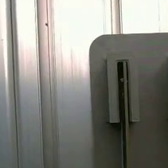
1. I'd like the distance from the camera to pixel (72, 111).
7.3 inches.
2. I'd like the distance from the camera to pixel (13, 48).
7.6 inches.
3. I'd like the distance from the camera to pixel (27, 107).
7.4 inches.
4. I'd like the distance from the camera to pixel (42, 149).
7.3 inches.
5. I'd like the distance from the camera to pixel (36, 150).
7.3 inches.
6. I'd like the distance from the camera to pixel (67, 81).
7.4 inches.
